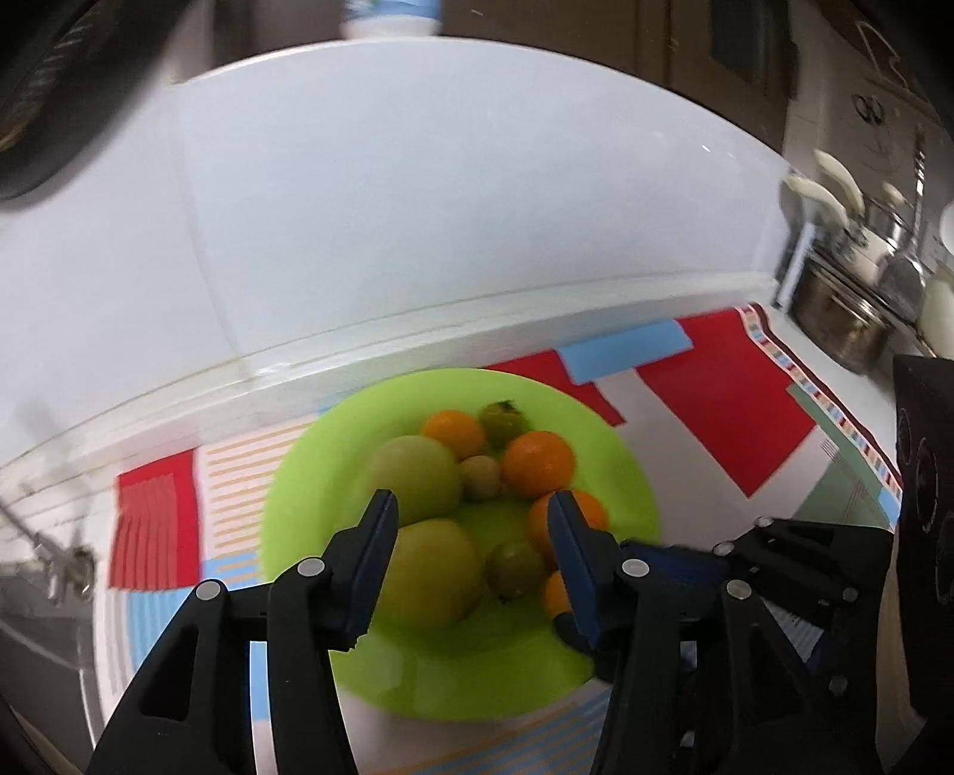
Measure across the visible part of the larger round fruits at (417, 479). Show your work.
Real size ≈ 4.7 cm
Edges: (383, 444), (450, 513)
Apparent size = sqrt((450 - 383)^2 + (513 - 444)^2) = 96 px
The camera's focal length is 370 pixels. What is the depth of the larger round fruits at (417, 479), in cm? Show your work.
Depth = focal length * real size / apparent size = 370 * 4.7 / 96 = 18.1 cm
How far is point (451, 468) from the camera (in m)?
0.181
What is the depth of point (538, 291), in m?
0.280
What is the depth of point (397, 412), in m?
0.238
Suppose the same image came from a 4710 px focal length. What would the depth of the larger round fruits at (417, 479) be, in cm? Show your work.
Depth = focal length * real size / apparent size = 4710 * 4.7 / 96 = 230.6 cm
